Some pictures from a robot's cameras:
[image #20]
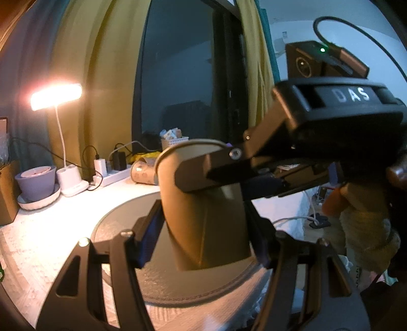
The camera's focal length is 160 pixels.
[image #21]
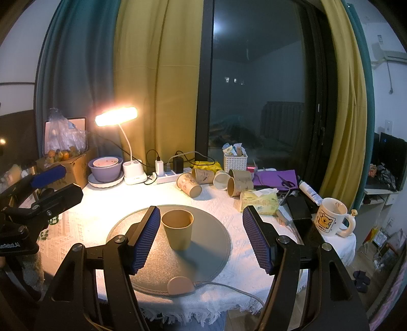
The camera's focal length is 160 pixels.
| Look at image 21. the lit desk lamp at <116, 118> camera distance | 474 mm |
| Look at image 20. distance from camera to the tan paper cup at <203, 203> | 92 mm |
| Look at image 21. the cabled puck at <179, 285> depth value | 229 mm |
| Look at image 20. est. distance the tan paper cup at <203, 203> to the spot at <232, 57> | 1470 mm |
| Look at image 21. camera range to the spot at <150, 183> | 637 mm |
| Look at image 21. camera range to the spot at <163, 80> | 584 mm |
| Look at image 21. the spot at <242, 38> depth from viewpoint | 740 mm |
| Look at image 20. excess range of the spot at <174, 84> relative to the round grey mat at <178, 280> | 725 mm |
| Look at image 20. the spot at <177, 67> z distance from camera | 863 mm |
